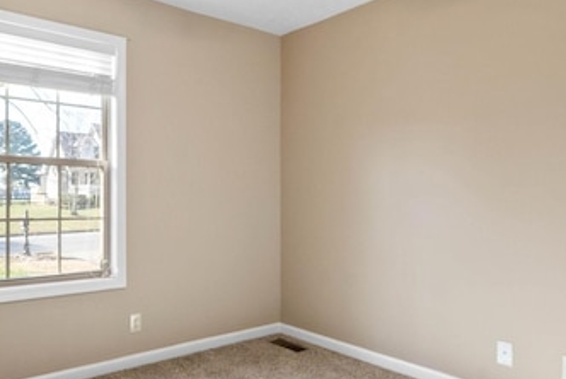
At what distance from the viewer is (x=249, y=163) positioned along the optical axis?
4197mm

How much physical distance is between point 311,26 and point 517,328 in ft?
8.83

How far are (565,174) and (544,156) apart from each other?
14 cm

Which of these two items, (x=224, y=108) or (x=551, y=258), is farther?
(x=224, y=108)

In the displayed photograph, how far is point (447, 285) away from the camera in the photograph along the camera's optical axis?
10.6 ft

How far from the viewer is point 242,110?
4.15 meters

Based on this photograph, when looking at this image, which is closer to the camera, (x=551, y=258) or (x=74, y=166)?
(x=551, y=258)

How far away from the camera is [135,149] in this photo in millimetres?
3521

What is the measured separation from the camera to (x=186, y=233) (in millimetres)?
3805

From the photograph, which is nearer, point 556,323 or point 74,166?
point 556,323

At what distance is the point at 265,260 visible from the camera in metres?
4.31

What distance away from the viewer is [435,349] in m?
3.28

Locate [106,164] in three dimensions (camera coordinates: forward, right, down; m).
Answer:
(3.45, -1.23, -0.17)

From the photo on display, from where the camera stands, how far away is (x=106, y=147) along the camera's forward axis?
3467 mm

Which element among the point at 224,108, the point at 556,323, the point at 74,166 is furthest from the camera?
the point at 224,108

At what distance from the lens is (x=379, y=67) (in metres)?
3.64

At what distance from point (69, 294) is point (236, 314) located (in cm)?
139

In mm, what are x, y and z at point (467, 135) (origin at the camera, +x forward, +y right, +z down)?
(3132, 1118, -325)

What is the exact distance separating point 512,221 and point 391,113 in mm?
1095

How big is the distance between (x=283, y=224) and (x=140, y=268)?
135cm

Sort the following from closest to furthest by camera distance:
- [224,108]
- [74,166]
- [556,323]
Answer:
[556,323], [74,166], [224,108]

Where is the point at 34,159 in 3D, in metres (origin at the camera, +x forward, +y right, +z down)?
(3.14, -1.58, -0.19)

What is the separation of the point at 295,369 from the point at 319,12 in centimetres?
264
